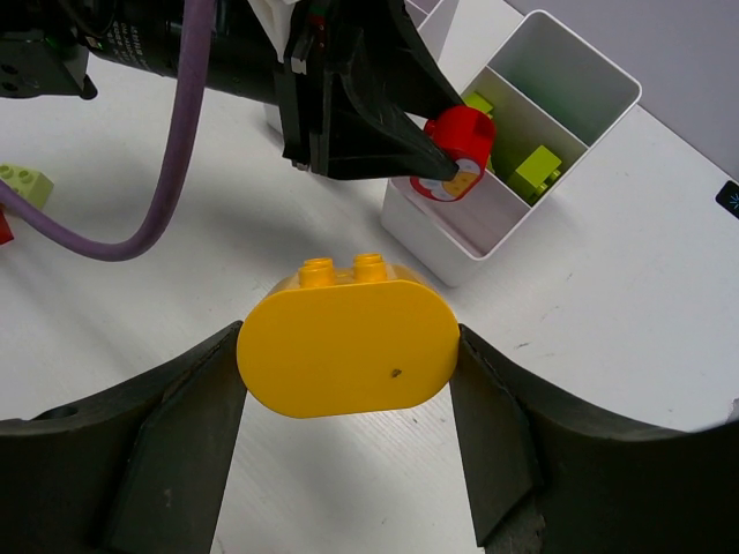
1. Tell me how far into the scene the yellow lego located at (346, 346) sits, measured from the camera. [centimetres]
12.7 centimeters.
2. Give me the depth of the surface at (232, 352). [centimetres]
12.6 centimeters.
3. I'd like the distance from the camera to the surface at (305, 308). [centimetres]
12.4 centimeters.
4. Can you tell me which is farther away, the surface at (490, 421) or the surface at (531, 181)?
The surface at (531, 181).
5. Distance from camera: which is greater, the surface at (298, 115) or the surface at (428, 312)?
The surface at (298, 115).
